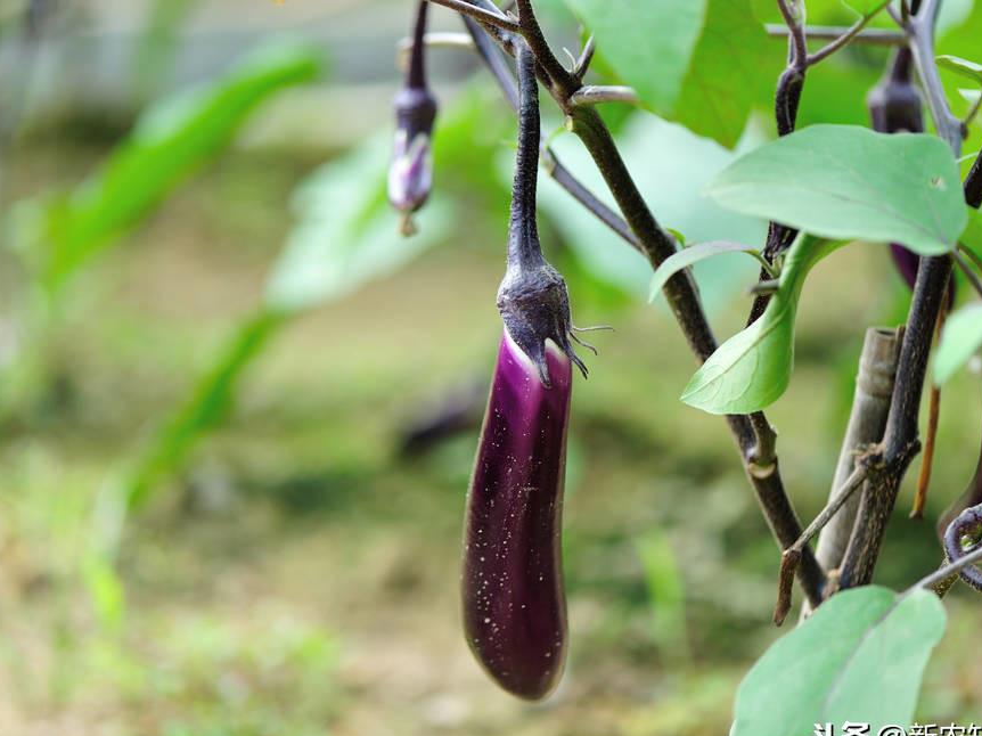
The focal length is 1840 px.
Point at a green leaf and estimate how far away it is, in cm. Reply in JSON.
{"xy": [156, 161], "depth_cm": 132.3}
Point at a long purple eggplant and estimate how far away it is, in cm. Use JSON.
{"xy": [523, 455], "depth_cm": 67.7}
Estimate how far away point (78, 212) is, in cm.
134.8
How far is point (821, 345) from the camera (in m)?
1.75
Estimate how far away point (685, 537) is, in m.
1.35
